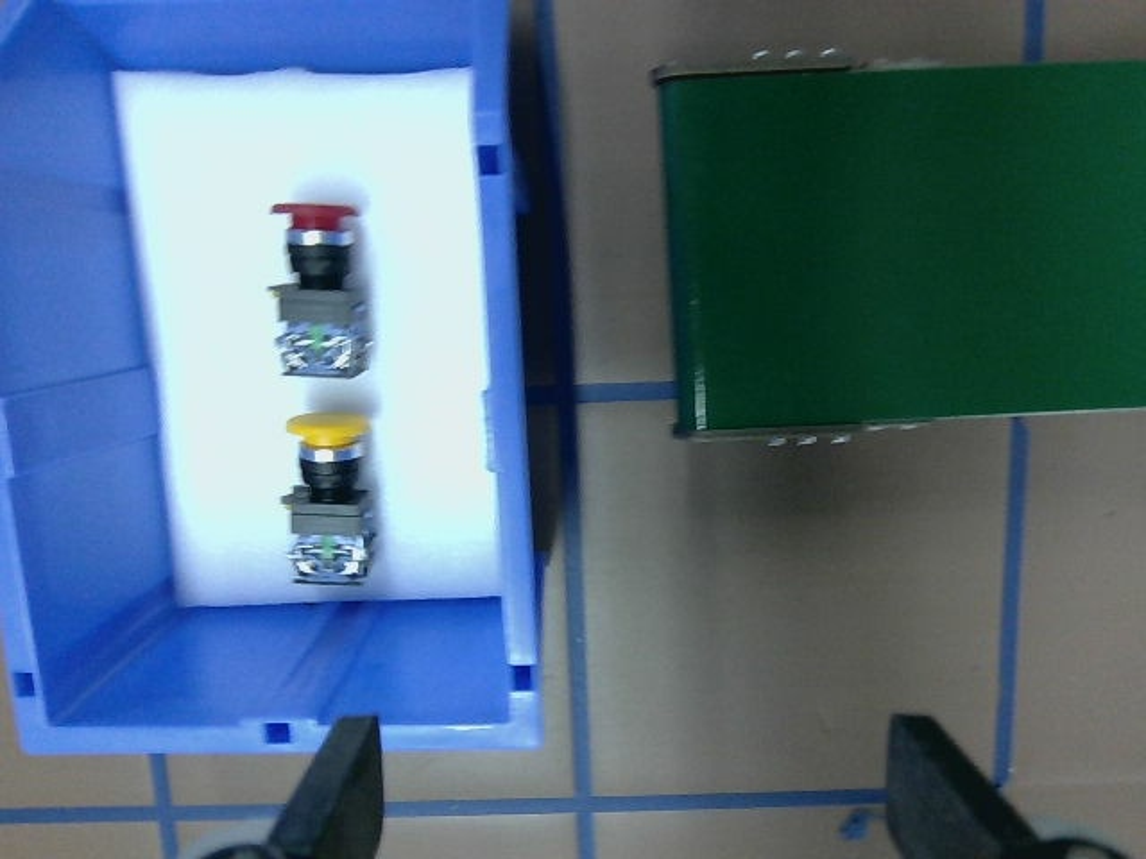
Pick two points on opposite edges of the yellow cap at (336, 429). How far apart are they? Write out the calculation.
True span ≈ 3.6 cm
Endpoints: (287, 429), (367, 429)
Apparent span = 367 − 287 = 80 px
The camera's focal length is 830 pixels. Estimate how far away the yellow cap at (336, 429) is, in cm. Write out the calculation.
Depth = focal length × true span ÷ apparent span = 830 × 3.6 ÷ 80 = 37.4 cm
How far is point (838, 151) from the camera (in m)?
0.352
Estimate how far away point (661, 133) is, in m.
0.356
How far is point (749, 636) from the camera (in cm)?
46.2
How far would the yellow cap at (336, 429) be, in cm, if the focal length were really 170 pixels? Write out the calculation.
Depth = focal length × true span ÷ apparent span = 170 × 3.6 ÷ 80 = 7.7 cm
